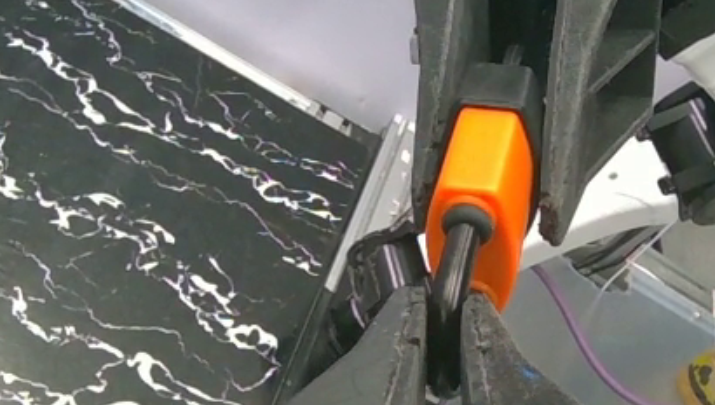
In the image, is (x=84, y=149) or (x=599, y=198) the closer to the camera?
(x=599, y=198)

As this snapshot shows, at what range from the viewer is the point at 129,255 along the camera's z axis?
651 mm

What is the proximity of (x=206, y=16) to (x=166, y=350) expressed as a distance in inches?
15.23

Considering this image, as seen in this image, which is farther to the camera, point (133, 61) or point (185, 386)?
point (133, 61)

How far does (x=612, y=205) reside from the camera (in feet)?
1.731

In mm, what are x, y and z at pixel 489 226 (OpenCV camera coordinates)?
(27, 5, 151)

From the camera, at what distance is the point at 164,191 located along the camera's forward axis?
0.700 m

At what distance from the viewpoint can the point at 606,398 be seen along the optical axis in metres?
0.797

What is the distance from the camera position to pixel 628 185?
1.725 ft

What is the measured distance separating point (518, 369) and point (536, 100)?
0.091 metres

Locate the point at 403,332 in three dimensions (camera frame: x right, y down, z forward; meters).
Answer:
(0.007, 0.020, 0.114)

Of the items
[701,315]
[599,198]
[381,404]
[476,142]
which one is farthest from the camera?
[701,315]

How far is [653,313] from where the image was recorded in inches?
35.72

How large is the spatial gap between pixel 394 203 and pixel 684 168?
1.180 feet

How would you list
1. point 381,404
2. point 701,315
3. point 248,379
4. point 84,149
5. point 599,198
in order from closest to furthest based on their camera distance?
point 381,404, point 599,198, point 248,379, point 84,149, point 701,315

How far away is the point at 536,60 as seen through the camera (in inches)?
8.55

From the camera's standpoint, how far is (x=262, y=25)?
0.832 metres

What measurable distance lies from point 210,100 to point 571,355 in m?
0.468

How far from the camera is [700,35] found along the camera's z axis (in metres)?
0.308

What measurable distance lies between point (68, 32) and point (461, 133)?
0.672 metres

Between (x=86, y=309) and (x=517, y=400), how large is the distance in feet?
1.883

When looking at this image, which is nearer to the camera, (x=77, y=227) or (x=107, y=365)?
(x=107, y=365)

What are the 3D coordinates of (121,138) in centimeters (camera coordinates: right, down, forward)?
(-20.9, -5.7, 71.1)
